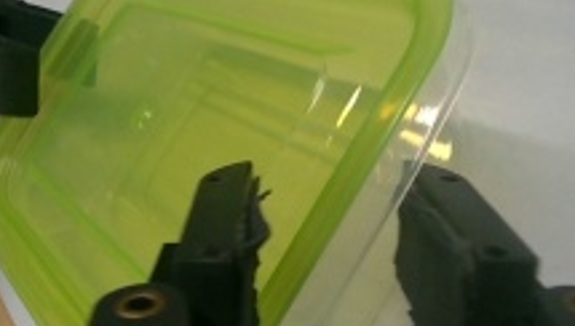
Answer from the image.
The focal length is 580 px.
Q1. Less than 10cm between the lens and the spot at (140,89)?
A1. no

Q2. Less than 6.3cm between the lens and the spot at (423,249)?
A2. no

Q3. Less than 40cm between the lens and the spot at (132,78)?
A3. yes

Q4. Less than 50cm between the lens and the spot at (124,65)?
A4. yes

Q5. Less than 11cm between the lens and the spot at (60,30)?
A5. no

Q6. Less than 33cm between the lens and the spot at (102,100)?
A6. yes

